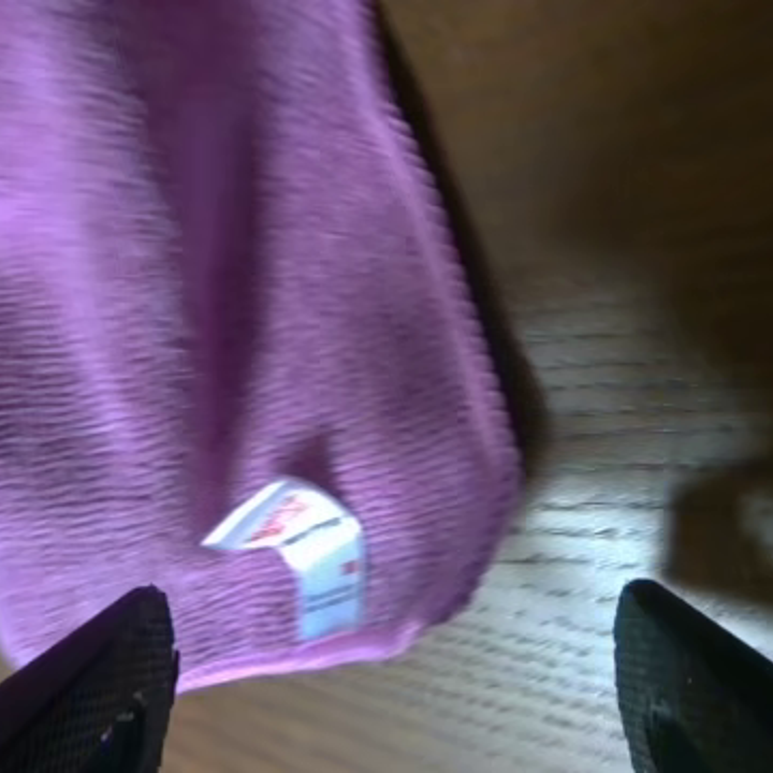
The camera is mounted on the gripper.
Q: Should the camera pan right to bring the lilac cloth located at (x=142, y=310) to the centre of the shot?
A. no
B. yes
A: A. no
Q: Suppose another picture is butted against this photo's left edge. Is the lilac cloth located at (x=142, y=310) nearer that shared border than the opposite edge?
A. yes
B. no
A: A. yes
